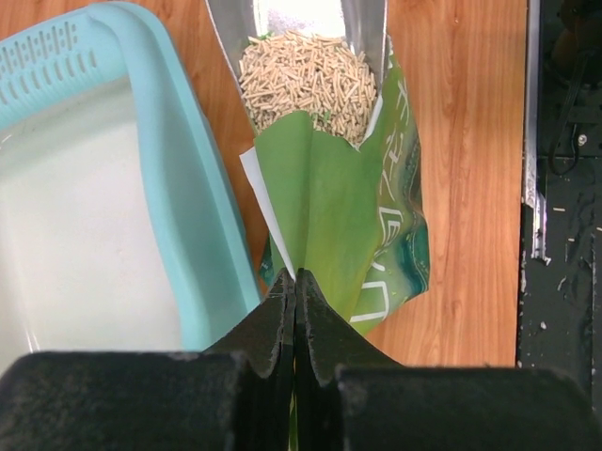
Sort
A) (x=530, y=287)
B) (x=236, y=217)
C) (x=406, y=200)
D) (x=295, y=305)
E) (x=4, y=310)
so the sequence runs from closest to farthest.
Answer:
(x=295, y=305)
(x=406, y=200)
(x=236, y=217)
(x=530, y=287)
(x=4, y=310)

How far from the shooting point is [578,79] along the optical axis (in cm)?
39.0

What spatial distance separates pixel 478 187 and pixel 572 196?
0.088m

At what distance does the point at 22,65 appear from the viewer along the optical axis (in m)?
0.408

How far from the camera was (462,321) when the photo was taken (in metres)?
0.400

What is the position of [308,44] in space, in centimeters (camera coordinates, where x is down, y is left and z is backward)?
(-9.0, -0.3, -20.3)

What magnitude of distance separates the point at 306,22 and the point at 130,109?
0.362 m

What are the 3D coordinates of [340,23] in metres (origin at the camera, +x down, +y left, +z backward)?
(-0.100, -0.019, -0.202)

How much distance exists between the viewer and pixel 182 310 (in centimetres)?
29.0

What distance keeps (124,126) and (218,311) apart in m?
0.294

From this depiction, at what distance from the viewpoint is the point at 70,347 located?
0.462 metres

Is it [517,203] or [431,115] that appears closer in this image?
[517,203]

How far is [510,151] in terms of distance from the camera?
418mm

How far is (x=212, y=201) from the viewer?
1.184 feet

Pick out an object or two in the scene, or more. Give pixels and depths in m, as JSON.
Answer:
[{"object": "bag", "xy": [335, 207], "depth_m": 0.176}]

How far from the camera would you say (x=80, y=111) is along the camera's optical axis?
50.7 centimetres

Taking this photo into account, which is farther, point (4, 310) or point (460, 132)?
point (4, 310)

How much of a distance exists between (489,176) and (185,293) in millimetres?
320
